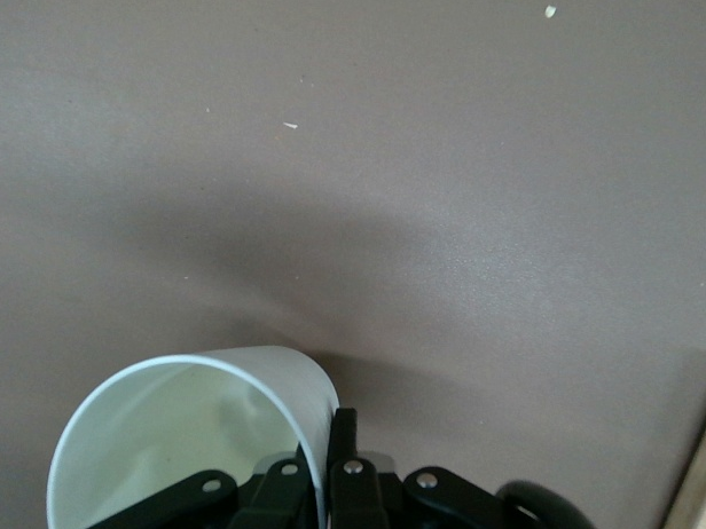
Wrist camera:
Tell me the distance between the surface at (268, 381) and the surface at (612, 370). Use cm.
16.2
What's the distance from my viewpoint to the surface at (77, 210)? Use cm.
21.0
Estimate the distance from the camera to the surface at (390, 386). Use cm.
20.5
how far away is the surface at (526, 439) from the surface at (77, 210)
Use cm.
23.6
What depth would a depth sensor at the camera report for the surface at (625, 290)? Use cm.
19.9
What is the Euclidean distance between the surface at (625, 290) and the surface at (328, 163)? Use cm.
14.7
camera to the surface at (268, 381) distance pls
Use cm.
12.5
